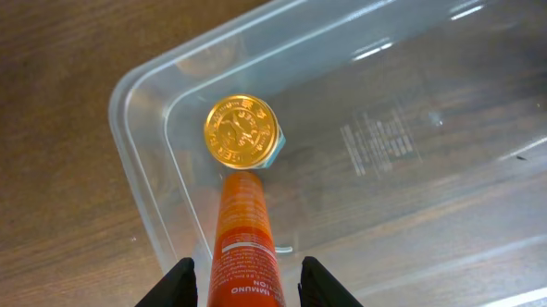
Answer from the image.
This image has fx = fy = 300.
### What planar move lines the claw up with the gold-lidded jar, no forward motion? Reply in plain English.
Depth aside, aligning with the gold-lidded jar needs a move of 0.1 in to the left and 0.6 in up.

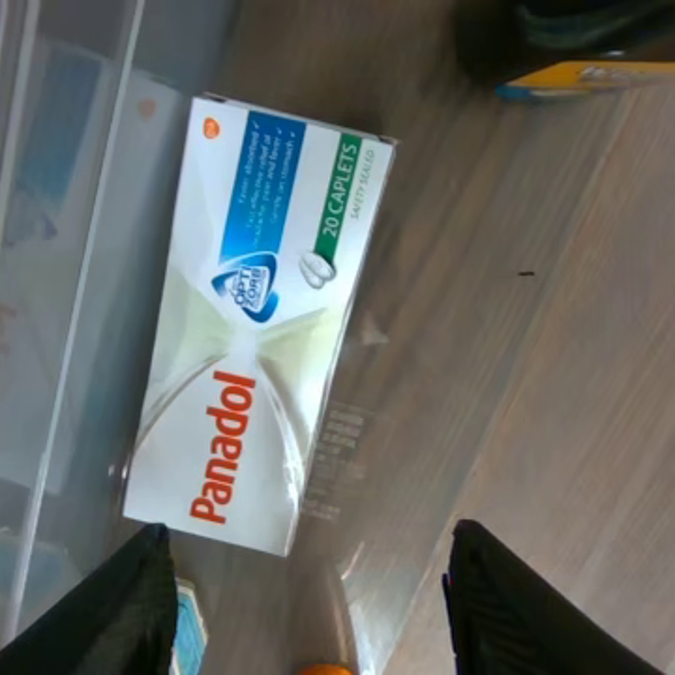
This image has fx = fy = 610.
### What planar move lines the claw up with the Panadol box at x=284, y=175, no forward motion? Reply in plain English.
Depth aside, aligning with the Panadol box needs a move of 0.3 in to the left and 1.7 in up.

